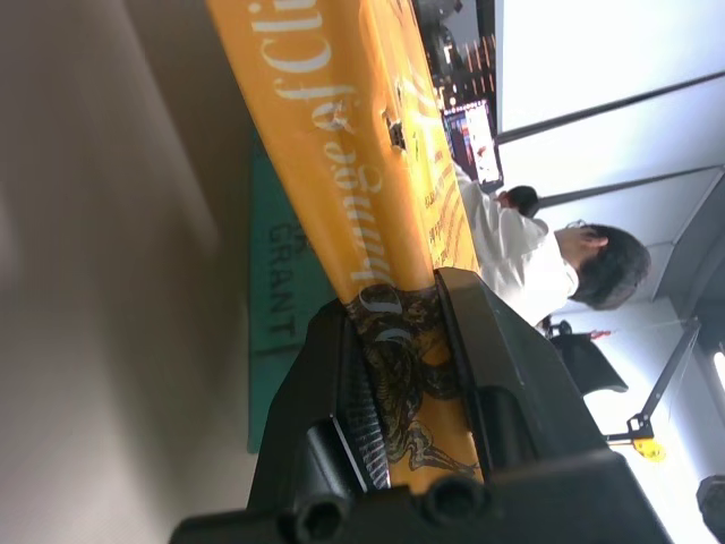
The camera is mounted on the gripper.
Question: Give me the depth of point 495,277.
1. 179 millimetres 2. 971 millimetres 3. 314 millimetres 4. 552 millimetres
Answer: 2. 971 millimetres

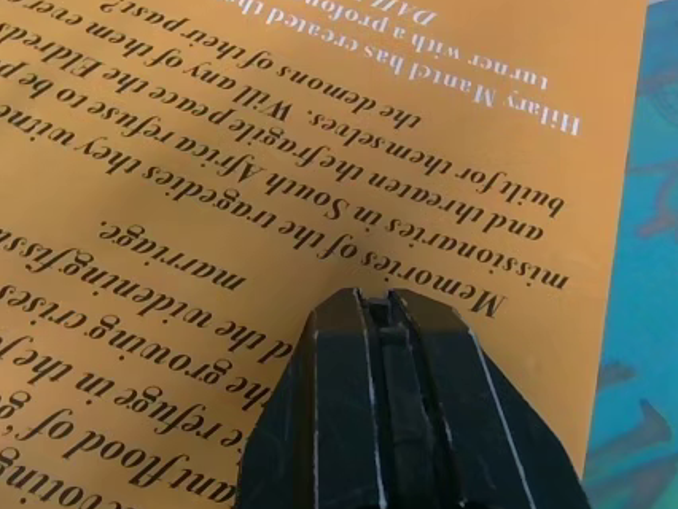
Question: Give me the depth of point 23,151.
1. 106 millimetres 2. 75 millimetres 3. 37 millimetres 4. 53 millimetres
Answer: 1. 106 millimetres

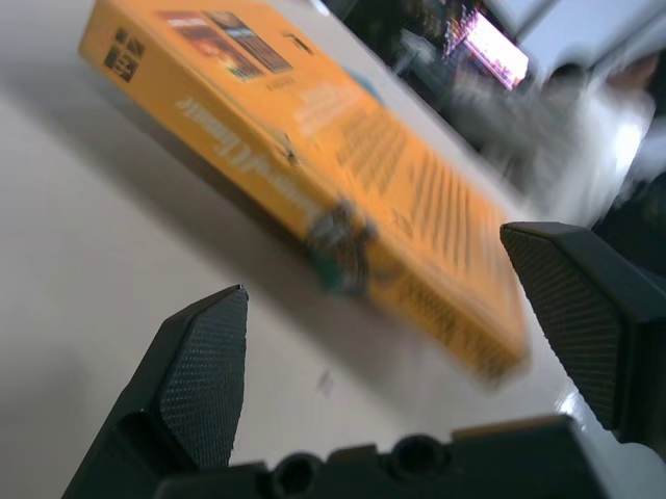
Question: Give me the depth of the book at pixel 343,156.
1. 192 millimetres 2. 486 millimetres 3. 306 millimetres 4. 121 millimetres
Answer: 1. 192 millimetres

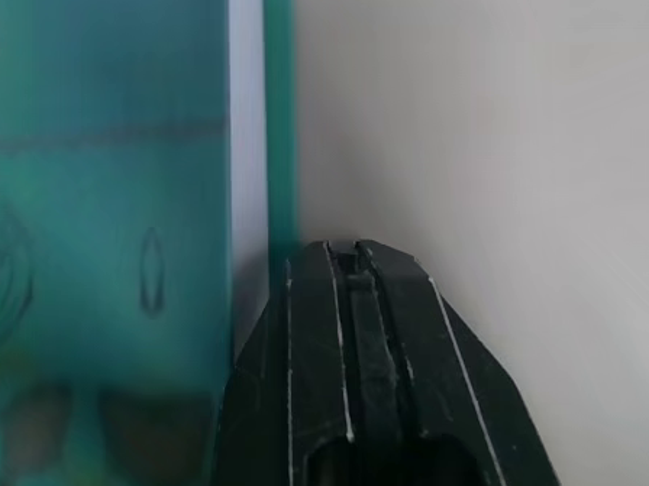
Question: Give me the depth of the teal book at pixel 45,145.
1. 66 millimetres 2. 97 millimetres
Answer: 2. 97 millimetres

